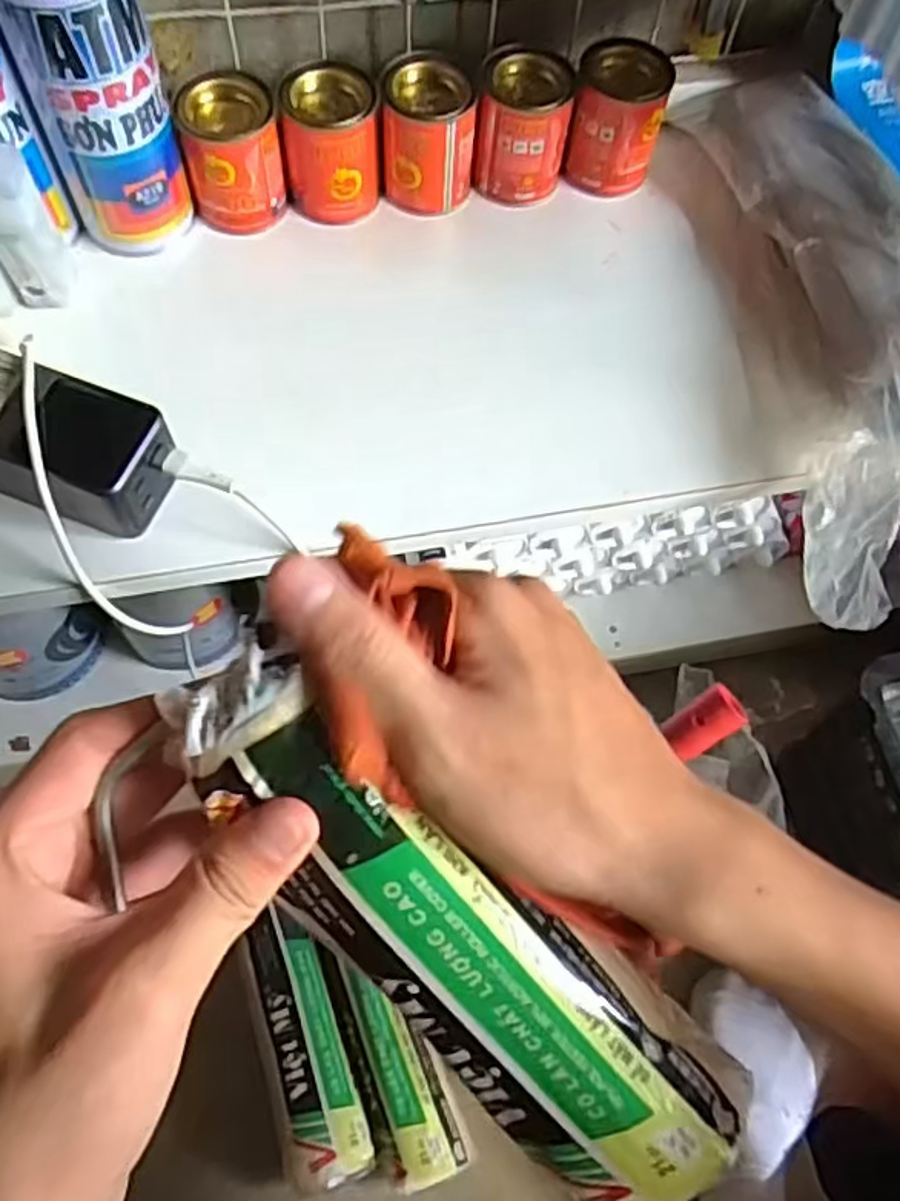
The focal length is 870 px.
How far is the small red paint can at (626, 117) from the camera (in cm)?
53.2
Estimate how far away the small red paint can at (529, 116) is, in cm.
52.5
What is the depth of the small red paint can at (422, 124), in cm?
51.5
